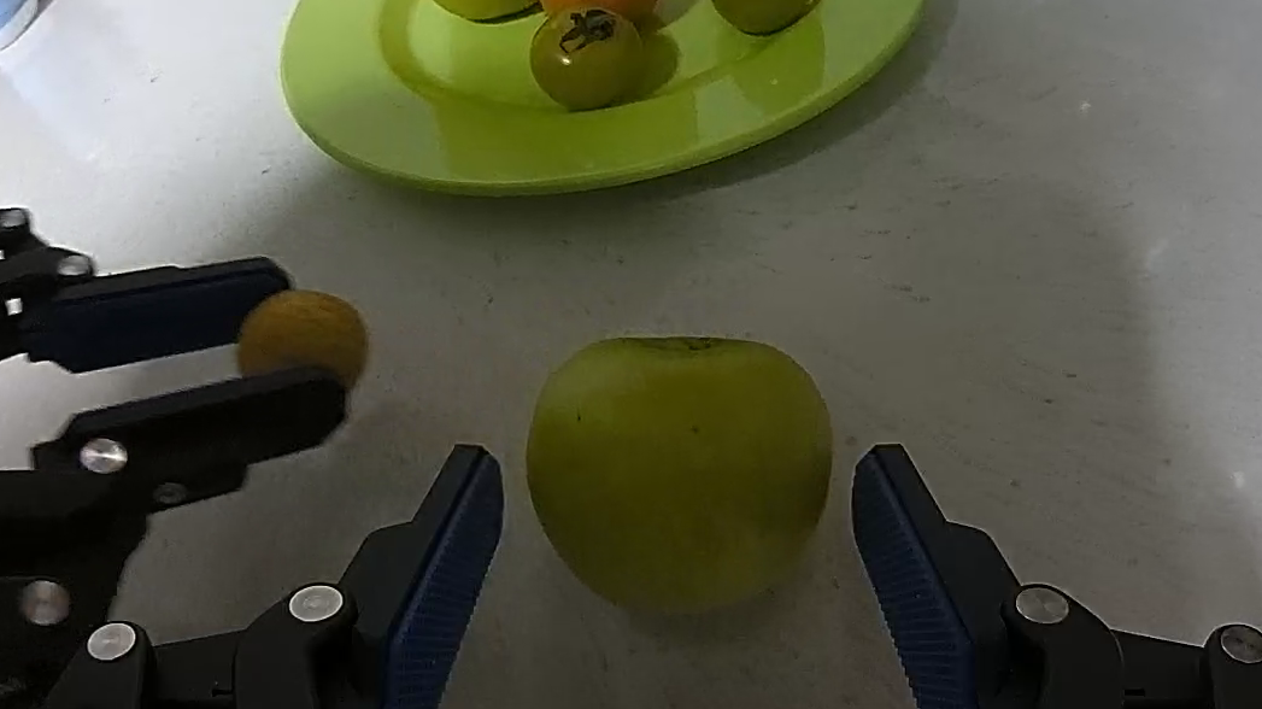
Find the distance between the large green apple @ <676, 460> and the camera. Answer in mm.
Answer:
~101 millimeters.
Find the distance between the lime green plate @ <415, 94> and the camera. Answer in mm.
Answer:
~208 millimeters.
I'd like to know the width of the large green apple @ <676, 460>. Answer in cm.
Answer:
~4.7 centimeters.
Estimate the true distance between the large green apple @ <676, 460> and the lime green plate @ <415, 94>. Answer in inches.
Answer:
~6.0 inches.
